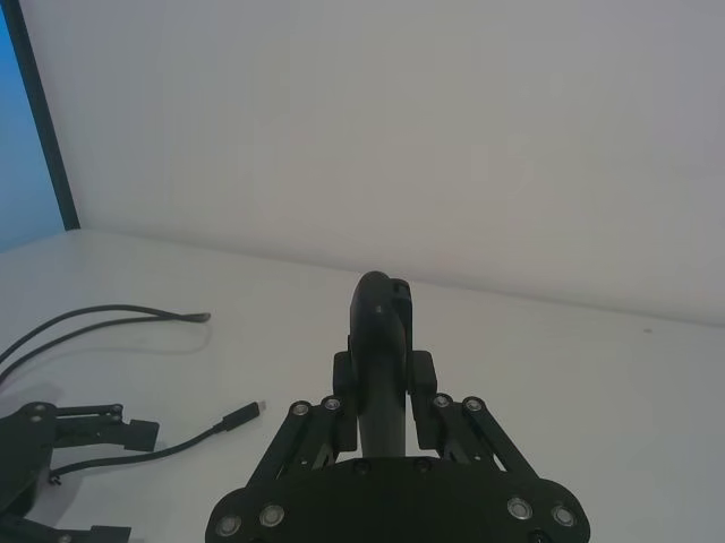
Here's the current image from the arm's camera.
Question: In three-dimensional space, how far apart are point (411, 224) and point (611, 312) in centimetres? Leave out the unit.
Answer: 25.8

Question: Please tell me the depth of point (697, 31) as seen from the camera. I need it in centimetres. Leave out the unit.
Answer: 40.6

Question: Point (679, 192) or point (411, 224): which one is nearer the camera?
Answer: point (679, 192)

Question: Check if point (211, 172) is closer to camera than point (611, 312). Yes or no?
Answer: no

